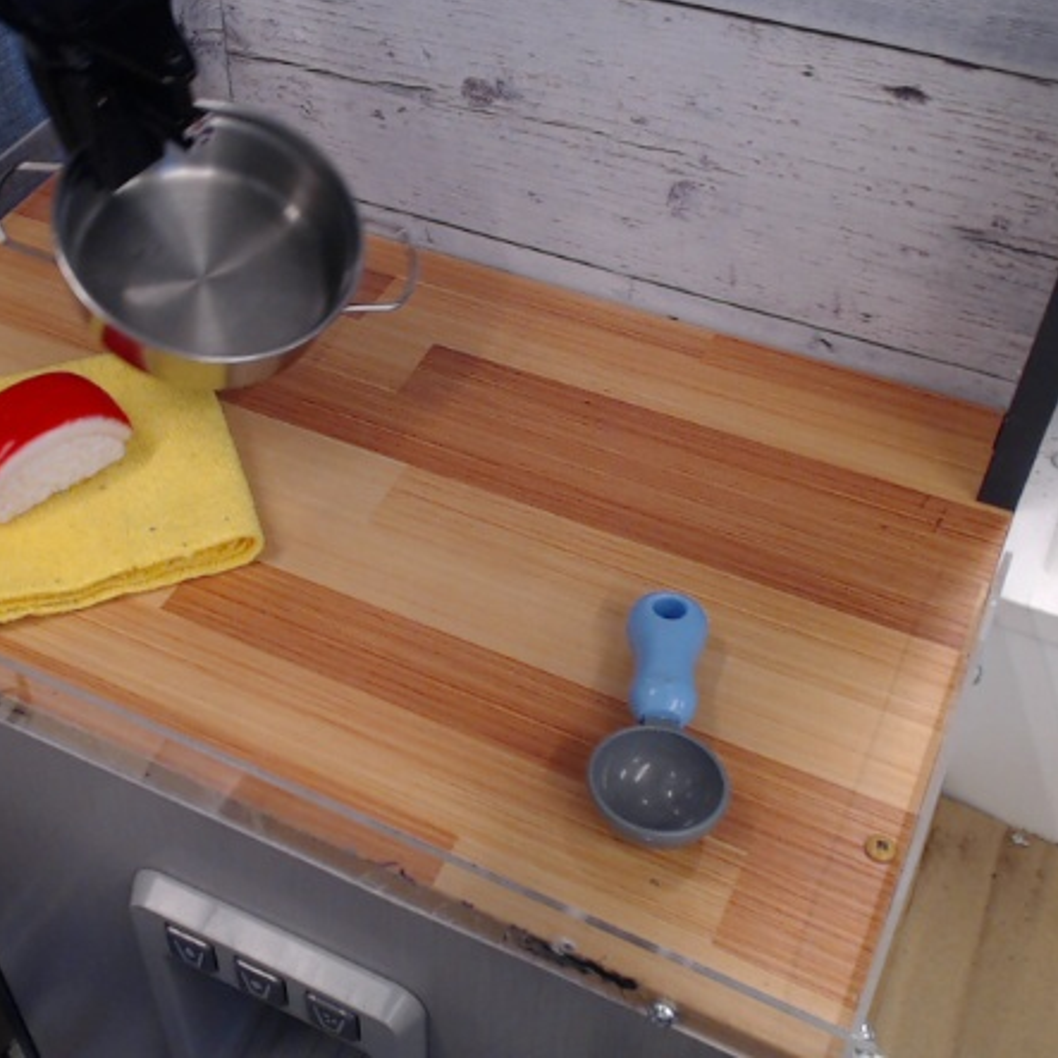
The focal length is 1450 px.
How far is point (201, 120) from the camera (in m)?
0.43
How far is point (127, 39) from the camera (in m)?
0.42
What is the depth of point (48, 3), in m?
0.42
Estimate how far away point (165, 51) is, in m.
0.41
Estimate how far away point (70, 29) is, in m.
0.42
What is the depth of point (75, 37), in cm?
42.3
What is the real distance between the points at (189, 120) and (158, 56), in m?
0.02
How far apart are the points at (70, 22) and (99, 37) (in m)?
0.009
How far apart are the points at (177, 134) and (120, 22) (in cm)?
3.6
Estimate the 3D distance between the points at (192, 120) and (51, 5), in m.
0.05
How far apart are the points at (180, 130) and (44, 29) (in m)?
0.05
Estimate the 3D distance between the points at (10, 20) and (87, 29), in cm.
5.7
